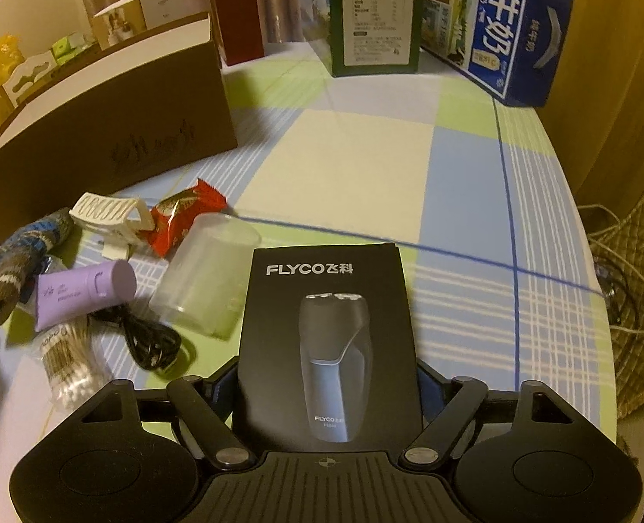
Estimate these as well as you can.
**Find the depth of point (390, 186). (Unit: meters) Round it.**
0.26

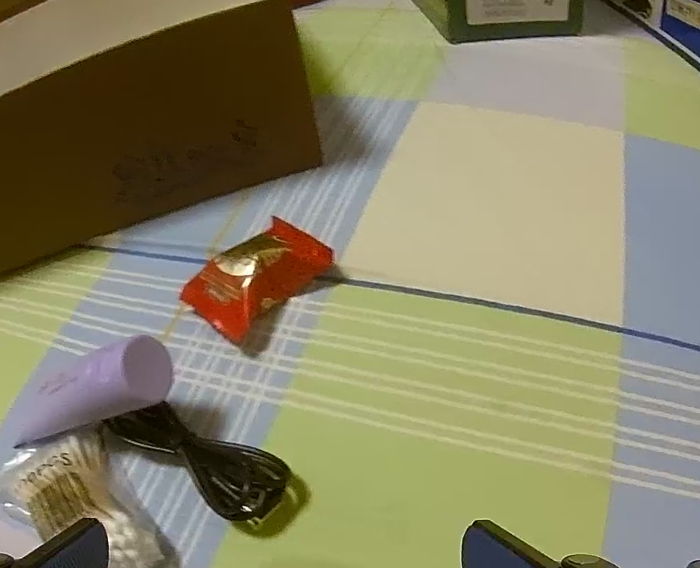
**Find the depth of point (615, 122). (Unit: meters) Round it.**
0.37

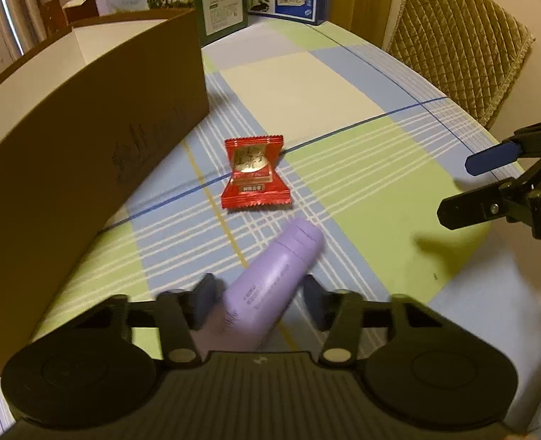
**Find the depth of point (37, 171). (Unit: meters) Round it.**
0.11

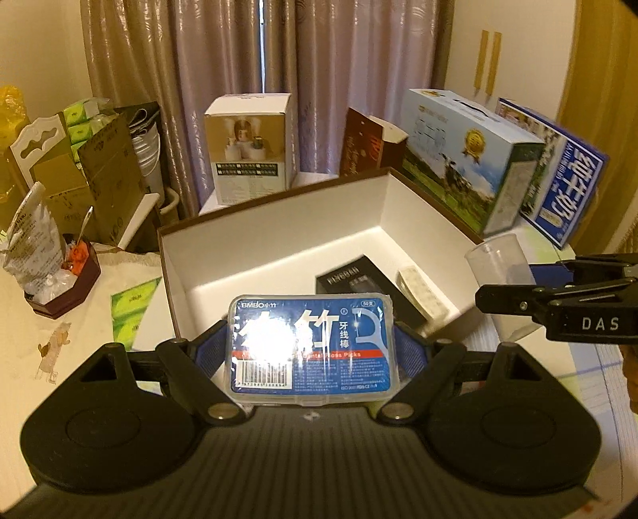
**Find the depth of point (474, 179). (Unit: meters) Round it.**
0.45

